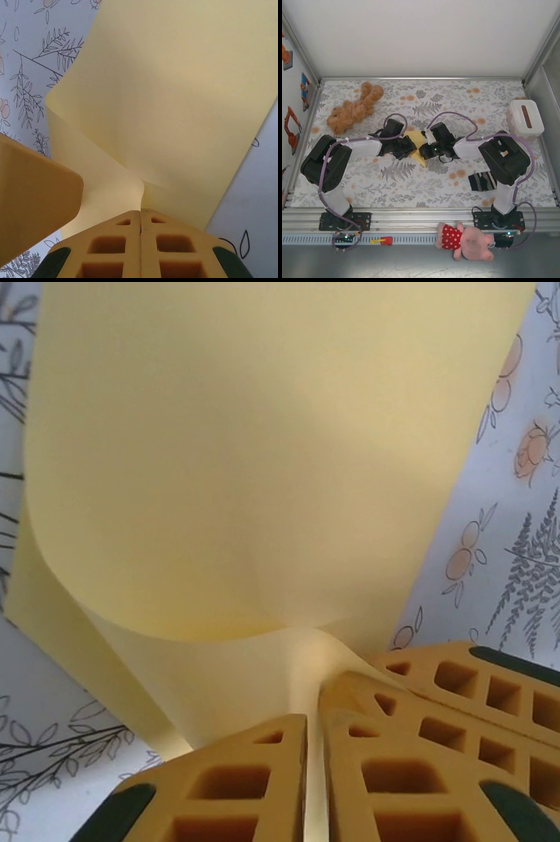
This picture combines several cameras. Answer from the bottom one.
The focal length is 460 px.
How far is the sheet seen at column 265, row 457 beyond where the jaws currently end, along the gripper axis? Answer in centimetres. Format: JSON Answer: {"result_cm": 1.6}
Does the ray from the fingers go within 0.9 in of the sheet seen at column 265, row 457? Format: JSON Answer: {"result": false}
